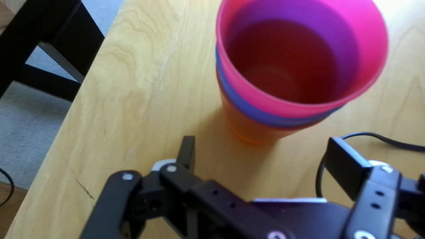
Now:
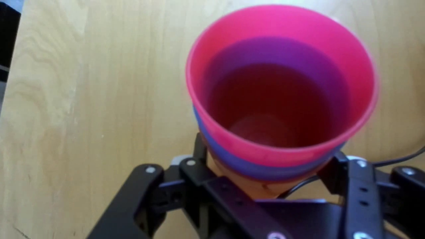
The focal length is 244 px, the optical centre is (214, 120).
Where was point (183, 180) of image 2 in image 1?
on the gripper
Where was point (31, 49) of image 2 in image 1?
[131, 20]
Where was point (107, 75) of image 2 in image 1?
[199, 51]
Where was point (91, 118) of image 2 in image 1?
[177, 86]
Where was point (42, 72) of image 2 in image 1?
[137, 40]
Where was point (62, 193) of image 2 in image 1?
[136, 153]
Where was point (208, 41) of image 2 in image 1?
out of view
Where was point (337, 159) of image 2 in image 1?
on the gripper
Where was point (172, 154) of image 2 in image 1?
hidden
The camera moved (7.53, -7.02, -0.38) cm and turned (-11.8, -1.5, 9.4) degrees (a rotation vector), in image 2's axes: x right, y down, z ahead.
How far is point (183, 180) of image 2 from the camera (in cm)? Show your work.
In image 1: it moves with the camera, so can't triangulate
Depth: about 11.4 cm
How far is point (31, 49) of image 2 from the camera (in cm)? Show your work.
In image 1: (131, 20)
Lens distortion: small
Corrected for the turn = (131, 20) rotated by (11.8, 1.5, -9.4) degrees = (108, -27)
Shift in x = 108 - 31 = 77 px
Pixels from centre = 108 - 214 = -106 px
Depth = (focal length * move right - pixels from centre * move ahead) / shift = (244 * 7.53 - (-106) * (-0.38)) / 77 = (1837.32 - 40.28) / 77 = 1797.04 / 77 = 23.3 cm
